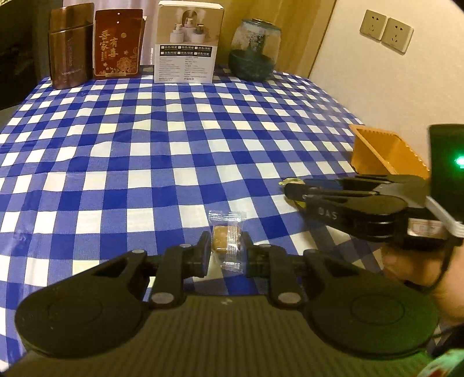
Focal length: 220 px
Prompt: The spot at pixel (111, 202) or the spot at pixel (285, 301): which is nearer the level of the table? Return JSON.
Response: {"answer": "spot at pixel (111, 202)"}

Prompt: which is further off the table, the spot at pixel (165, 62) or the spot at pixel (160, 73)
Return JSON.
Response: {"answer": "spot at pixel (165, 62)"}

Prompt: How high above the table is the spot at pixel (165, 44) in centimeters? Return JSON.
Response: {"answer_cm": 8.7}

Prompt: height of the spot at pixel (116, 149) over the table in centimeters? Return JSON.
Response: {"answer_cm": 0.0}

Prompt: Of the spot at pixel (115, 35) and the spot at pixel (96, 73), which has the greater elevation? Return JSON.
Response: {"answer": "spot at pixel (115, 35)"}

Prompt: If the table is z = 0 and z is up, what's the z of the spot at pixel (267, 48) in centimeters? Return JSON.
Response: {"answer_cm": 10.0}

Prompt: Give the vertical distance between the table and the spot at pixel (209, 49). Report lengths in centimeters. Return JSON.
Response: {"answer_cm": 8.1}

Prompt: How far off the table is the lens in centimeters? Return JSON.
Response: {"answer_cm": 18.6}

